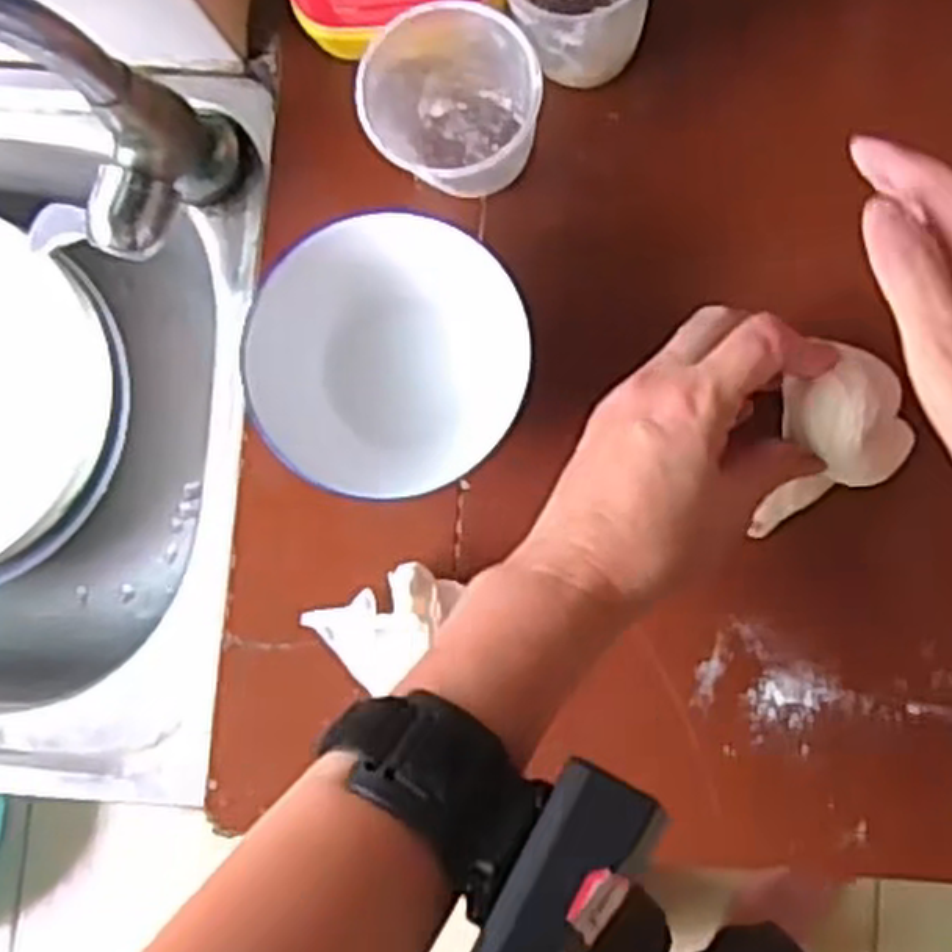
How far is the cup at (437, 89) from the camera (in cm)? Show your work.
Endpoints: (449, 1), (449, 197)
Actual size: about 8.2 cm
Size in the image = 197 - 1 = 196 px
Focal length: about 1150 px
Depth = focal length * actual size / size in the image = 1150 * 8.2 / 196 = 48.1 cm
